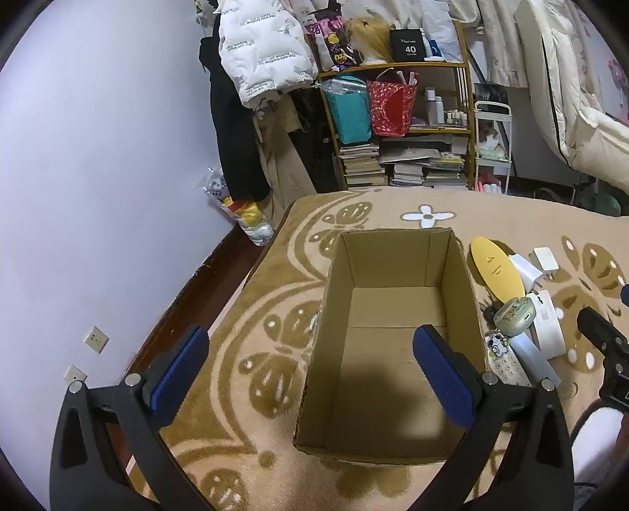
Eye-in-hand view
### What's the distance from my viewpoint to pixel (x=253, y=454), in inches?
8.6 in from the camera.

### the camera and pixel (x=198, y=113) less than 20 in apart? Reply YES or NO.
NO

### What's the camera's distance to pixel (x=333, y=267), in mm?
It's roughly 265 mm from the lens.

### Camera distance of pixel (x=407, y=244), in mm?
It's 286 mm away.

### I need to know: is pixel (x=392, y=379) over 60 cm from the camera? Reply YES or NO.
NO

